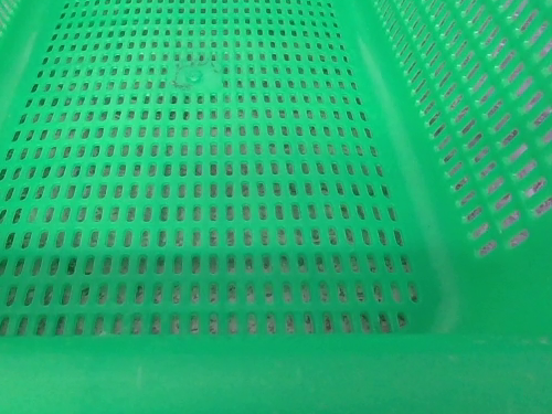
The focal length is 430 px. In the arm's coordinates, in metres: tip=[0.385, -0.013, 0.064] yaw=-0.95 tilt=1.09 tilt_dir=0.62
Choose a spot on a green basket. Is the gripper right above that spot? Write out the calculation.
Green basket: pixel (216, 222)
Going straight down, the gripper lands at: (229, 392)
Gap right in the picture ≈ -0.003 m
Gap up in the picture ≈ 0.078 m
Picture right, in the arm's axes = (cos(yaw), sin(yaw)) = (cos(-0.95), sin(-0.95)) = (0.582, -0.813)
Picture up, in the arm's axes = (-sin(yaw), cos(yaw)) = (0.813, 0.582)
Move = gap right × picture right + gap up × picture up = -0.003 × (0.582, -0.813) + 0.078 × (0.813, 0.582) = (0.062, 0.048) m
New position = tip + move = (0.385, -0.013) + (0.062, 0.048) = (0.447, 0.035) m
Distance to move = √(0.062² + 0.048²) = 0.078 m
Lined up (within 0.02 m)? 0.078 ≥ 0.02, so no
